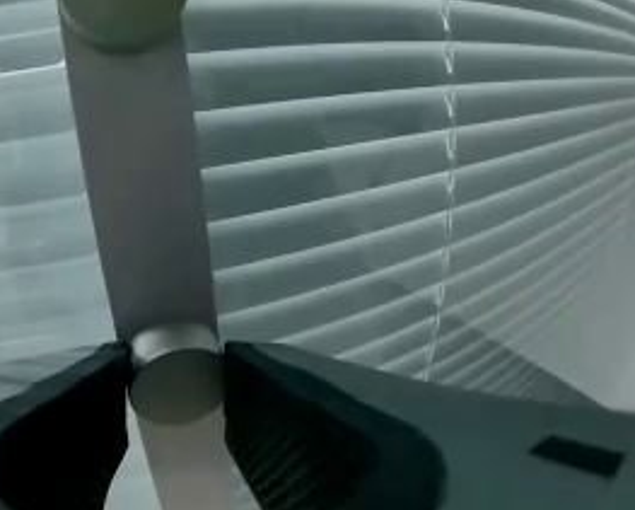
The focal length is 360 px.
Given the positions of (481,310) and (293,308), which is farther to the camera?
(481,310)

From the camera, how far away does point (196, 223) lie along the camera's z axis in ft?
0.33

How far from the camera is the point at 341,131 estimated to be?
16.5 centimetres

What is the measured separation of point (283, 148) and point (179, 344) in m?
0.09

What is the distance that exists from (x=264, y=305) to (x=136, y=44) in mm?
132

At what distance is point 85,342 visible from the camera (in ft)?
0.41

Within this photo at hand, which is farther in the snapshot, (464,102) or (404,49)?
(464,102)

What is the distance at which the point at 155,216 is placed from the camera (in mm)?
95

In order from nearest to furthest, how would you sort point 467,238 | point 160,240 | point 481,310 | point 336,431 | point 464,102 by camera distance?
1. point 336,431
2. point 160,240
3. point 464,102
4. point 467,238
5. point 481,310

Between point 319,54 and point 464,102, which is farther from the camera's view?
point 464,102

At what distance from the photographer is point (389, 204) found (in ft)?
0.65

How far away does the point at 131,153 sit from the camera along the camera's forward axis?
8.9 centimetres

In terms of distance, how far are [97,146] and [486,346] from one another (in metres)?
0.32

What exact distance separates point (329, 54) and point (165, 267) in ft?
0.38

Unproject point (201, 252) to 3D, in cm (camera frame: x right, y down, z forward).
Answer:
(-3.3, 0.0, 10.3)

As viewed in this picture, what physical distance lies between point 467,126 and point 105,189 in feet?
0.67

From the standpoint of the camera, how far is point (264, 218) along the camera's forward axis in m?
0.16

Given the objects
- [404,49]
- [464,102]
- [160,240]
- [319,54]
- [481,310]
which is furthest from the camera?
[481,310]

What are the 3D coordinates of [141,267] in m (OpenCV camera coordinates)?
(-0.048, 0.005, 0.095)

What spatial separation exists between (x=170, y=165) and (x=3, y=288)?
80mm

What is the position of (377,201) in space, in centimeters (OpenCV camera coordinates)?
(3.1, -2.6, 19.2)

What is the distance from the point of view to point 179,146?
95mm

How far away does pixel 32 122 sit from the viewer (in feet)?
0.28
